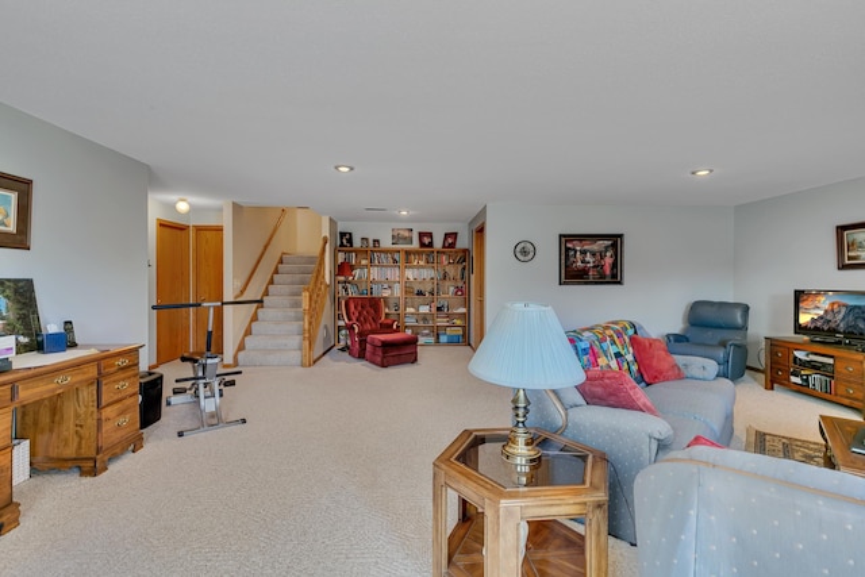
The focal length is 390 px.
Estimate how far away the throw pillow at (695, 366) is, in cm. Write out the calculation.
Edges: (674, 360), (719, 366)
Real span: about 35.4 cm
Apparent span = sqrt((719 - 674)^2 + (366 - 360)^2) = 45 px
Distance = focal length * real span / apparent span = 390 * 35.4 / 45 = 306.8 cm
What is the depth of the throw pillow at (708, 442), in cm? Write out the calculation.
Edges: (686, 446), (725, 447)
Real span: about 12.8 cm
Apparent span = sqrt((725 - 686)^2 + (447 - 446)^2) = 39 px
Distance = focal length * real span / apparent span = 390 * 12.8 / 39 = 128.0 cm
